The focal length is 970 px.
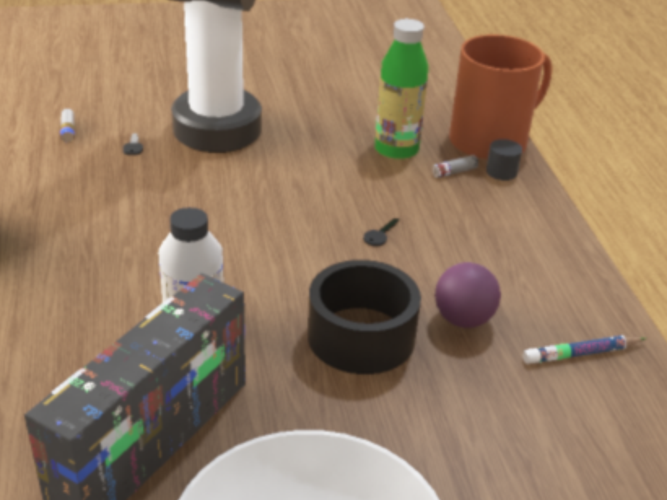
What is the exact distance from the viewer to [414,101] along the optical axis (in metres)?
1.029

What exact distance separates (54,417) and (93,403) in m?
0.026

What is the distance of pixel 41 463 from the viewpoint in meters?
0.632

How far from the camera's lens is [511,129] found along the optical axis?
3.463 ft

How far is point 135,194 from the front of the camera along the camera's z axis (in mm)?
988

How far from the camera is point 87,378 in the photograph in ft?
2.091

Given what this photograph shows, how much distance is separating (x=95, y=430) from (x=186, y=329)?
10.2cm

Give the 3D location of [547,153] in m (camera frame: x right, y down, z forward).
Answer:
(0.607, -0.272, 2.754)

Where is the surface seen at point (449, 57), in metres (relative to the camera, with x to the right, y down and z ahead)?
(0.152, -0.251, 1.277)

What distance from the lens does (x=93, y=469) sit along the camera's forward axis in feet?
2.058

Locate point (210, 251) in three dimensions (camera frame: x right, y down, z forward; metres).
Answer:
(-0.098, 0.001, 0.776)

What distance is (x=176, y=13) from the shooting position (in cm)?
134.8

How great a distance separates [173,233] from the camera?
76.7 cm

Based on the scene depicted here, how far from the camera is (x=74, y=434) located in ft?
1.962
